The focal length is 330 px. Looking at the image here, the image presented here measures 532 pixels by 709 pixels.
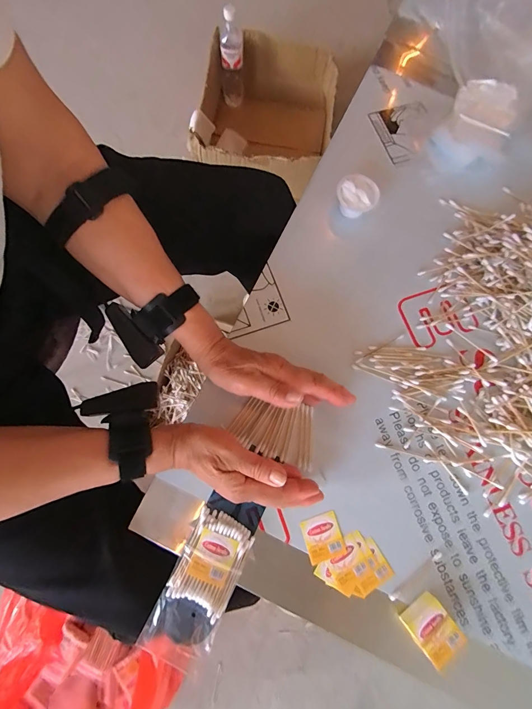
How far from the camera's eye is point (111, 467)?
0.28 metres

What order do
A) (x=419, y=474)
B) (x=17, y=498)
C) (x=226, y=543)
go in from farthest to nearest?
(x=419, y=474), (x=226, y=543), (x=17, y=498)

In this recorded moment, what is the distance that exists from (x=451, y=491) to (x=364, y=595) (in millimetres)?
146

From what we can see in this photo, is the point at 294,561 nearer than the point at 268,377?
No

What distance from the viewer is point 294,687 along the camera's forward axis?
699 millimetres

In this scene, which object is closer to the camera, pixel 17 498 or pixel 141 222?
pixel 17 498

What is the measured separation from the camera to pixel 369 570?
347 millimetres

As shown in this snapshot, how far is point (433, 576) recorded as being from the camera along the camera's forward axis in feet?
1.14

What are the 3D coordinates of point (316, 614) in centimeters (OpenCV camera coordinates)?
(5.1, 26.5, 33.4)

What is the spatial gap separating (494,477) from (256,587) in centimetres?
29.1

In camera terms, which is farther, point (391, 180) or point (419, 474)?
point (391, 180)

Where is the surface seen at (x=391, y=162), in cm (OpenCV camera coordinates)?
(18.1, -27.6, 47.3)

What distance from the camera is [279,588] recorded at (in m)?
0.34

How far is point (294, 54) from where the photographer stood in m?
0.94

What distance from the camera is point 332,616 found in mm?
334

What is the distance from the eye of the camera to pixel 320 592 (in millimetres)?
340

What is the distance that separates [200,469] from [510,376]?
376 mm

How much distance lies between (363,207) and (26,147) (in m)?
0.35

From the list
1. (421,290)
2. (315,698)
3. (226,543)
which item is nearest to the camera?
(226,543)

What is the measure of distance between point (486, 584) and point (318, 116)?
1164 millimetres

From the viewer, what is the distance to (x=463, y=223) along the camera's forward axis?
44.6 cm

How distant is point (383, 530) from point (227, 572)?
0.17 meters

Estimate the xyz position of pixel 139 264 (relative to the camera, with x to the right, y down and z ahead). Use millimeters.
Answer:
(-115, -82, 298)
